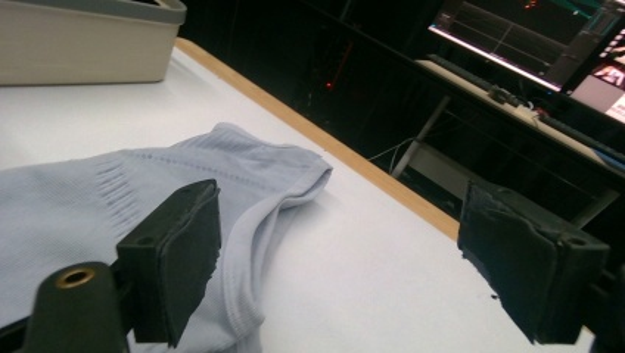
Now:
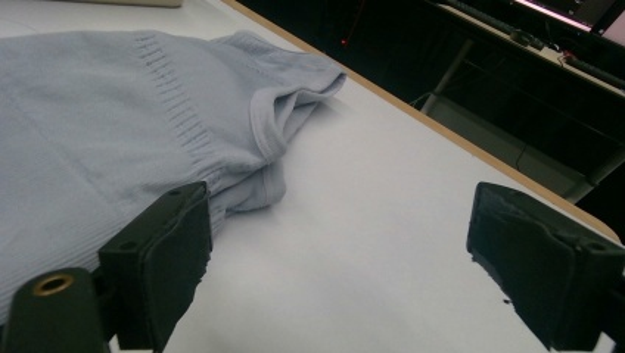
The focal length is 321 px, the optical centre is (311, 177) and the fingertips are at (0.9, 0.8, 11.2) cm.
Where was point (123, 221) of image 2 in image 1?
out of view
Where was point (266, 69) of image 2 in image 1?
[246, 171]
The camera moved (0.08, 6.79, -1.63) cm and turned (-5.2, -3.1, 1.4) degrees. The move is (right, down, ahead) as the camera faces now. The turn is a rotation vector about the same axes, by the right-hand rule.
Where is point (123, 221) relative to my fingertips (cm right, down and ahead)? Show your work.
In image 1: out of view, so can't triangulate
Depth ≈ 11.8 cm
Right of the camera = (x - centre x) × depth / focal length = (123 - 311) × 11.8 / 321 = -6.9 cm
Down from the camera = (y - centre y) × depth / focal length = (221 - 177) × 11.8 / 321 = 1.6 cm
Offset = (right, down, depth) - fingertips = (-6.9, 1.6, 11.8) - (0.9, 0.8, 11.2) = (-7.8, 0.8, 0.6) cm
Between the fingers? no
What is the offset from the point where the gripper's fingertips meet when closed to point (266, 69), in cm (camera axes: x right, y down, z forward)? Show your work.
In image 1: (246, 171)
Lens distortion: small
Without the rotation = (246, 171) rotated by (5.2, 3.1, -1.4) degrees = (263, 143)
Disparity in y = 143 - 69 = 74 px
Pixels from centre = 143 - 177 = -34 px
Depth = (focal length × move down - pixels from centre × move ahead) / disparity = (321 × 6.79 - (-34) × (-1.63)) / 74 = (2179.59 - 55.42) / 74 = 2124.17 / 74 = 28.7 cm
Right of the camera = (x - centre x) × depth / focal length = (266 - 311) × 28.7 / 321 = -4.0 cm
Down from the camera = (y - centre y) × depth / focal length = (69 - 177) × 28.7 / 321 = -9.7 cm
Offset = (right, down, depth) - fingertips = (-4.0, -9.7, 28.7) - (0.9, 0.8, 11.2) = (-4.9, -10.5, 17.5) cm
Between the fingers? no
